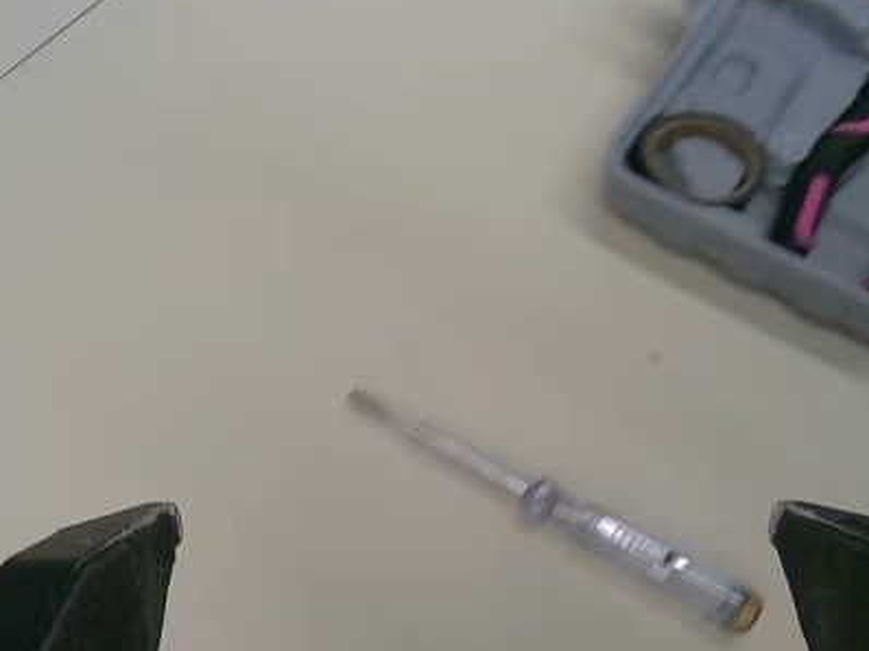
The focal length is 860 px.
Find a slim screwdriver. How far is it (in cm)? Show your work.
Pixel: (730, 604)
Endpoints: (350, 393), (756, 619)
Span in pixels = √((756 - 350)² + (619 - 393)²) = 465 px
Physical span ≈ 13.4 cm
Depth = focal length · physical span / span in pixels = 860 · 13.4 / 465 = 24.8 cm
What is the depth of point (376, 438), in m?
0.261
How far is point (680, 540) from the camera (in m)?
0.250
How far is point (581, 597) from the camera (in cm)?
24.2
